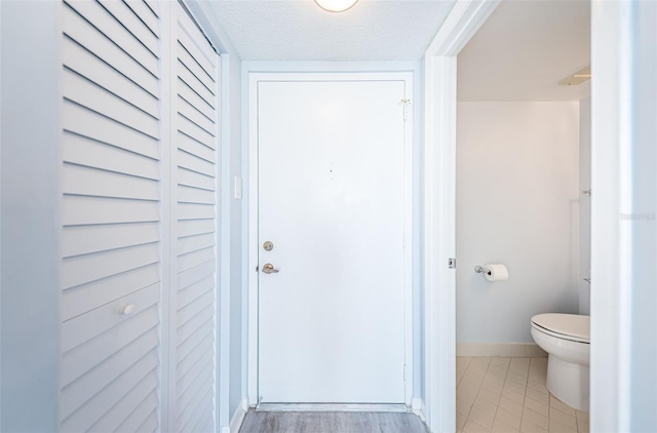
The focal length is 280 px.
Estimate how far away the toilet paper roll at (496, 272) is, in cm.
218.6
